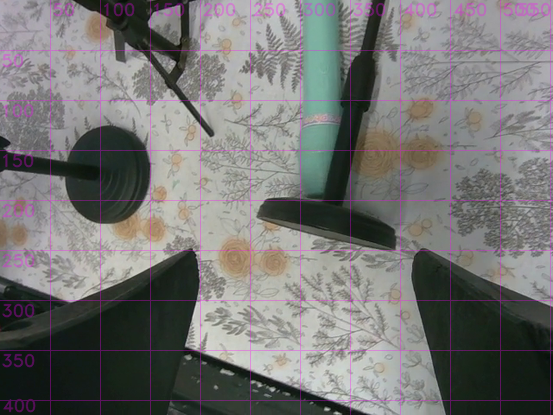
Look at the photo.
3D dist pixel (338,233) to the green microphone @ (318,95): 0.138m
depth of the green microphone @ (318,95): 0.320m
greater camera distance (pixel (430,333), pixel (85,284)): Pixel (85,284)
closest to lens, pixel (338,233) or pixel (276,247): Pixel (338,233)
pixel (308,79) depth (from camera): 0.328m
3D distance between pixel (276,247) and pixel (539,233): 0.229m
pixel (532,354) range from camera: 0.065m
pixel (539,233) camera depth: 0.283m
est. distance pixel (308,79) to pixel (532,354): 0.299m
